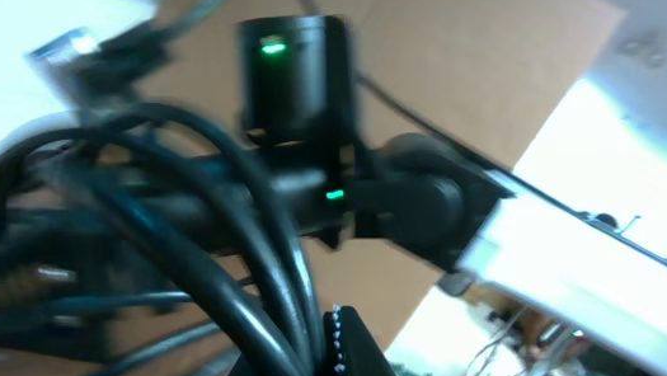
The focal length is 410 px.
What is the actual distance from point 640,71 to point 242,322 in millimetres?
4056

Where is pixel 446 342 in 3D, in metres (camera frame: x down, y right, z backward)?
(1.161, 0.847, -3.143)

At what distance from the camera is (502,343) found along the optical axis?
340.8cm

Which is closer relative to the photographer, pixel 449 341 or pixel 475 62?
pixel 475 62

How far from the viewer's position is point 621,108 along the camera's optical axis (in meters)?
3.30

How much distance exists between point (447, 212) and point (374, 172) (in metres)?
0.04

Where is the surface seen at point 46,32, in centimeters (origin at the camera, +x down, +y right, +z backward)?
(-26.8, -49.4, -67.9)

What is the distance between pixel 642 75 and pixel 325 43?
3.91 meters

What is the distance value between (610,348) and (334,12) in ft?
2.40

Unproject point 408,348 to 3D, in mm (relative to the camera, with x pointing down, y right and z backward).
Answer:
(1077, 499, -2791)

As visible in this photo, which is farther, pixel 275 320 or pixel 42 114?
pixel 42 114

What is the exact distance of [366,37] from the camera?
2.652ft

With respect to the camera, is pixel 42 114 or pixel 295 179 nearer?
pixel 295 179

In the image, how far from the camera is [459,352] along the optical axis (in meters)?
3.11

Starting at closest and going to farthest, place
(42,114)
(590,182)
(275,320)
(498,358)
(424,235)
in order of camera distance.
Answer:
(275,320)
(424,235)
(42,114)
(498,358)
(590,182)

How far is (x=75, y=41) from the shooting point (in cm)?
16.5

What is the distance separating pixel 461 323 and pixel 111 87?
12.484ft

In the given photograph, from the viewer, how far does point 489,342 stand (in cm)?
349.0

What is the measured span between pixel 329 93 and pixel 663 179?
4.03m

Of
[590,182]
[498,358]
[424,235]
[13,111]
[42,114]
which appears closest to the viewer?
[424,235]

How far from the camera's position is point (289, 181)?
0.23m

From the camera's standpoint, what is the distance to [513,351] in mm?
3412

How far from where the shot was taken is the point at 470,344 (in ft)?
10.84
